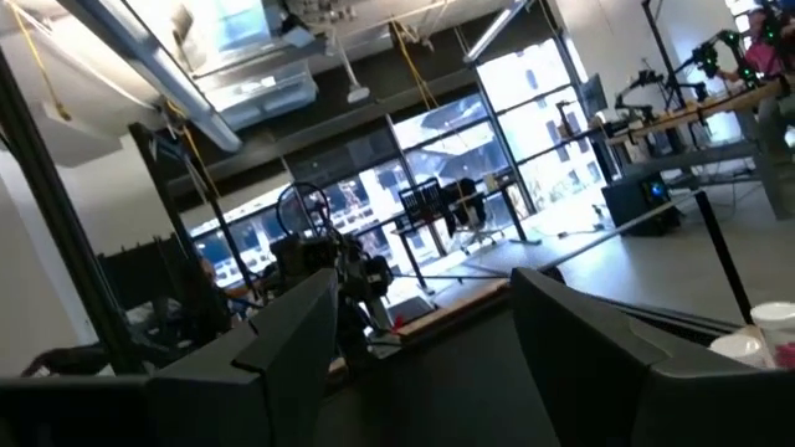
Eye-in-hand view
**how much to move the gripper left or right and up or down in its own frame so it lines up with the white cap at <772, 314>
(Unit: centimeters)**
To line the gripper up with the white cap at <772, 314> in its own frame, it should move 24.2 cm right and 9.7 cm down.

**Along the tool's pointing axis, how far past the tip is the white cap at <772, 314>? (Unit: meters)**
Approximately 0.135 m.

